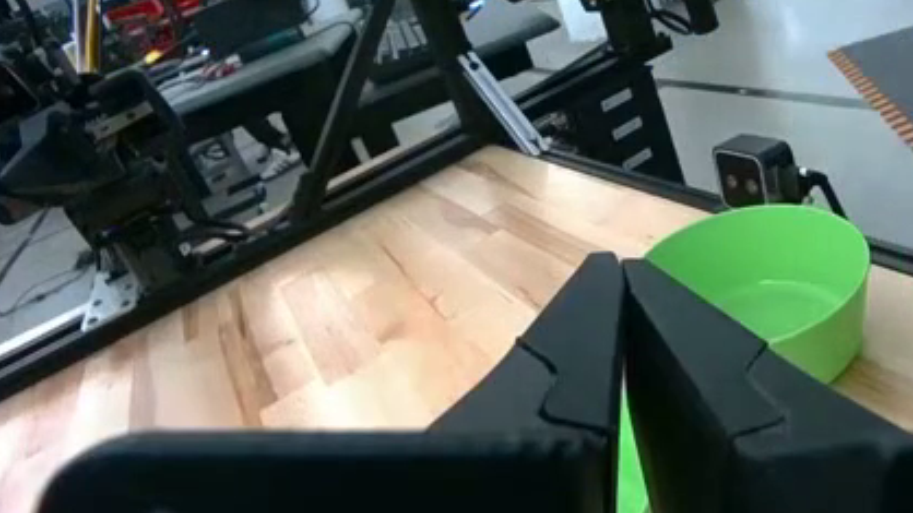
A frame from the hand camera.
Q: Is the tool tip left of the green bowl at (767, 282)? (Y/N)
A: Y
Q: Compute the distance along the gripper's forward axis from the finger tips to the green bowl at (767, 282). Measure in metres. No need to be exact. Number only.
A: 0.23
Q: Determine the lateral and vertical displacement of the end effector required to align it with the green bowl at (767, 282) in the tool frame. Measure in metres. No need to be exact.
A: right: 0.10; down: 0.13
